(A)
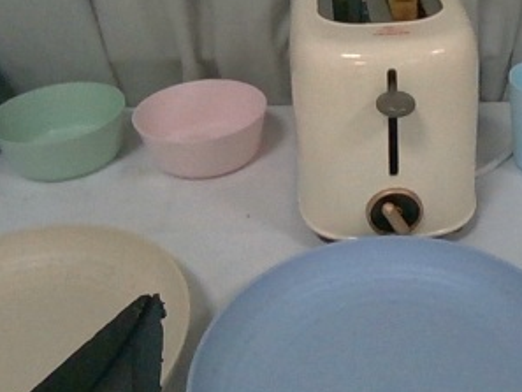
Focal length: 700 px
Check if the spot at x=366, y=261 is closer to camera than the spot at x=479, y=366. no
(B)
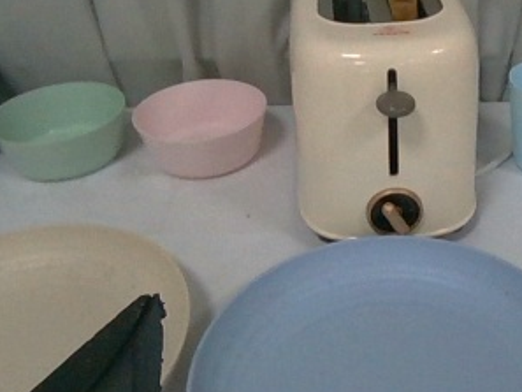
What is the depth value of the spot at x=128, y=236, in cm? 51.9 cm
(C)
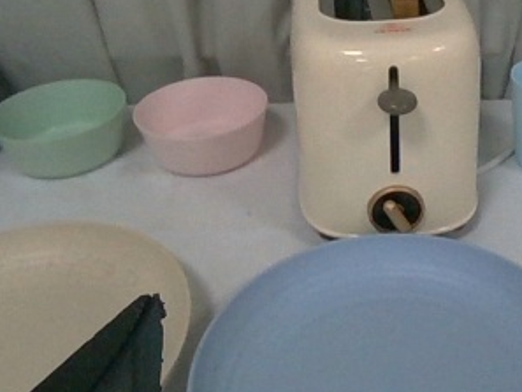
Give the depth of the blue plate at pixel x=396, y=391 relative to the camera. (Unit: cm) 39.9 cm
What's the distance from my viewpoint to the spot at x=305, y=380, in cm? 41.3 cm
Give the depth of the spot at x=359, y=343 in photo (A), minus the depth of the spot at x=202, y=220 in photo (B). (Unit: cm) -13.6 cm
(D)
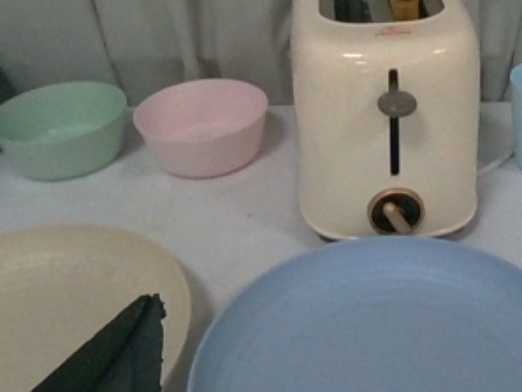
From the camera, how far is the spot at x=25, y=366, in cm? 45.5 cm
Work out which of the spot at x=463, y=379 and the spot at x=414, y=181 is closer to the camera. the spot at x=463, y=379
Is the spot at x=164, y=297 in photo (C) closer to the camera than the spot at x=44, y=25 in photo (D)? yes
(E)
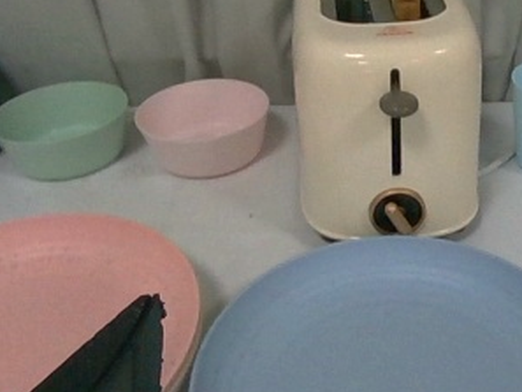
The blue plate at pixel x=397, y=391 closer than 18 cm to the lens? no
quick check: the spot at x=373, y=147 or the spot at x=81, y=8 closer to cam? the spot at x=373, y=147
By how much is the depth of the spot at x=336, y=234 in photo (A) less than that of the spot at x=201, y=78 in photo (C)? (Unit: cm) 16.7 cm
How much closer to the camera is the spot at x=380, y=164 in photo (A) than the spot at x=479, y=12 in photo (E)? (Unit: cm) 13.1 cm
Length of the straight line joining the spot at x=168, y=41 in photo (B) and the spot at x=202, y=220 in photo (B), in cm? 20.5 cm
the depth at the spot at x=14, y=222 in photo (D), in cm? 59.4 cm
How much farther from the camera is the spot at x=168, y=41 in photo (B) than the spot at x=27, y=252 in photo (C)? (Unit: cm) 14.8 cm
